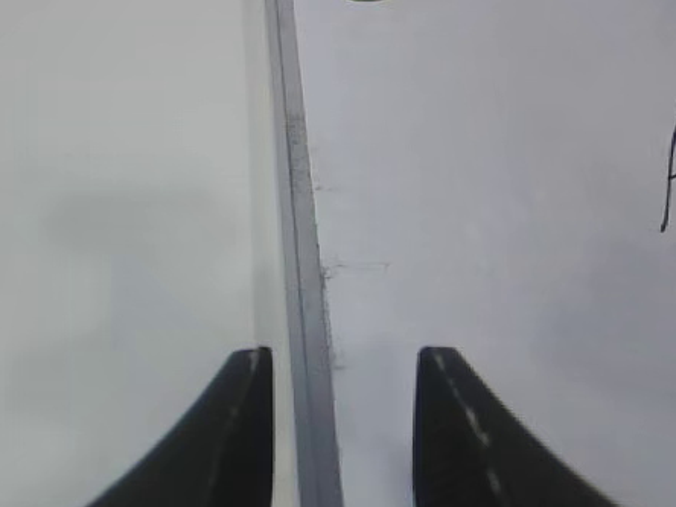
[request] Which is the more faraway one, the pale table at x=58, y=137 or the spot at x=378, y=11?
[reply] The spot at x=378, y=11 sits farther back.
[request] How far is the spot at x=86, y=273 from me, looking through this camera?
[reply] I'd estimate 35.9 cm.
